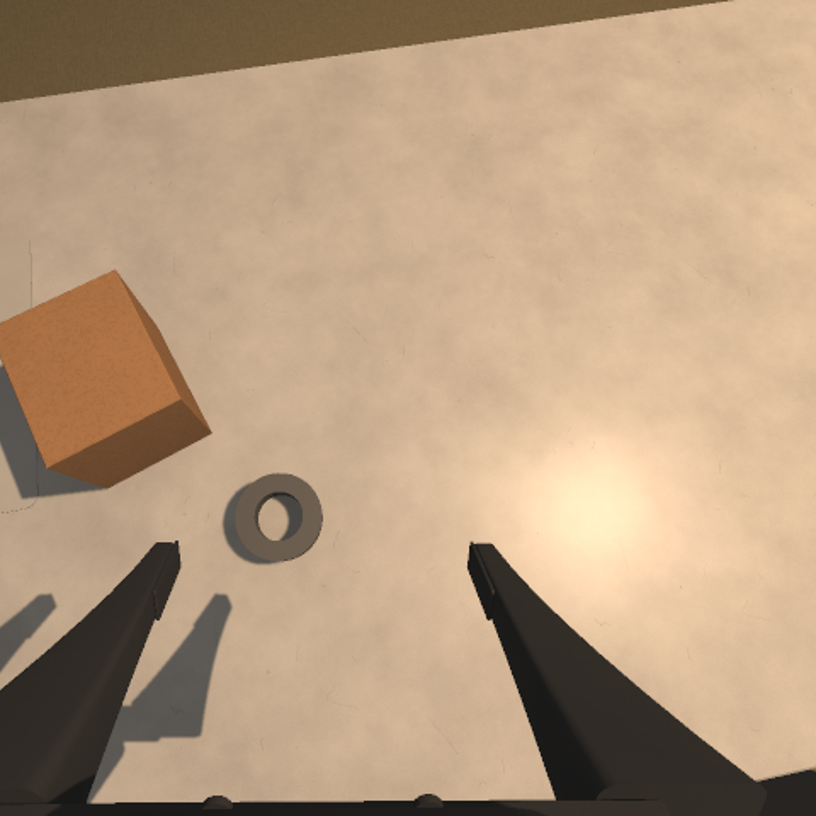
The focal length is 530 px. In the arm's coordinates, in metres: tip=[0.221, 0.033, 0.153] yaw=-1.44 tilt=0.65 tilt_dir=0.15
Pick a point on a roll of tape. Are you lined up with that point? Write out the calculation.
Roll of tape: pixel (257, 502)
Where the gripper would land if it went straight down: (329, 560)
Error right in the picture ~ -0.049 m
Error up in the picture ~ 0.038 m
Picture right, in the arm's axes = (cos(yaw), sin(yaw)) = (cos(-1.44), sin(-1.44)) = (0.130, -0.991)
Picture up, in the arm's axes = (-sin(yaw), cos(yaw)) = (0.991, 0.130)
Move = error right * picture right + error up * picture up = -0.049 * (0.130, -0.991) + 0.038 * (0.991, 0.130) = (0.031, 0.053) m
Target = tip + move = (0.221, 0.033) + (0.031, 0.053) = (0.252, 0.086) m
Distance to move = sqrt(0.031**2 + 0.053**2) = 0.061 m
Lined up (within 0.02 m)? 0.061 >= 0.02, so no
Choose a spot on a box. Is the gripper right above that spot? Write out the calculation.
Box: pixel (97, 383)
Where the gripper would land if it went straight down: (329, 560)
Error right in the picture ~ -0.134 m
Error up in the picture ~ 0.098 m
Picture right, in the arm's axes = (cos(yaw), sin(yaw)) = (cos(-1.44), sin(-1.44)) = (0.130, -0.991)
Picture up, in the arm's axes = (-sin(yaw), cos(yaw)) = (0.991, 0.130)
Move = error right * picture right + error up * picture up = -0.134 * (0.130, -0.991) + 0.098 * (0.991, 0.130) = (0.080, 0.146) m
Target = tip + move = (0.221, 0.033) + (0.080, 0.146) = (0.301, 0.179) m
Distance to move = sqrt(0.080**2 + 0.146**2) = 0.166 m
Lined up (within 0.02 m)? 0.166 >= 0.02, so no
